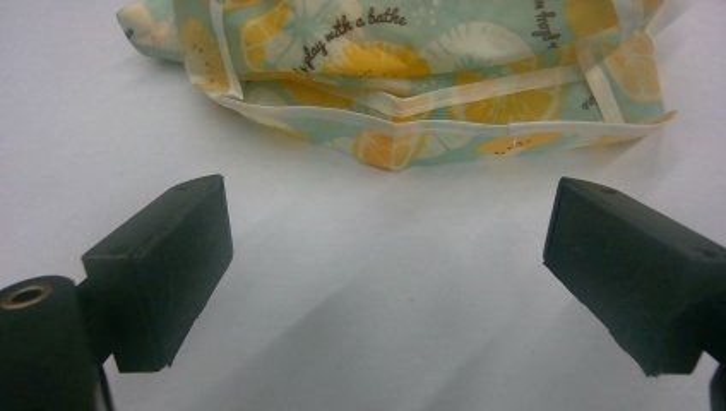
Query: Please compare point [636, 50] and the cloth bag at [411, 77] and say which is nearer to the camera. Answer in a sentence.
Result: Comparing how far point [636, 50] and the cloth bag at [411, 77] are from the camera, the nearer is the cloth bag at [411, 77].
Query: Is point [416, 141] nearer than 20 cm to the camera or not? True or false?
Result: true
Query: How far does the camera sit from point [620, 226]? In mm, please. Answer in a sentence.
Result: Point [620, 226] sits 73 mm from the camera.
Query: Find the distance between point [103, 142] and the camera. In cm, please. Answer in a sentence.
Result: The camera sees point [103, 142] at a depth of 17 cm.
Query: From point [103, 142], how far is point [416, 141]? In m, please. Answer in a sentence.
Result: As the crow flies, point [103, 142] to point [416, 141] is 0.14 m.
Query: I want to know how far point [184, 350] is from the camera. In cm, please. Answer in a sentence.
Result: Point [184, 350] is at a depth of 11 cm.
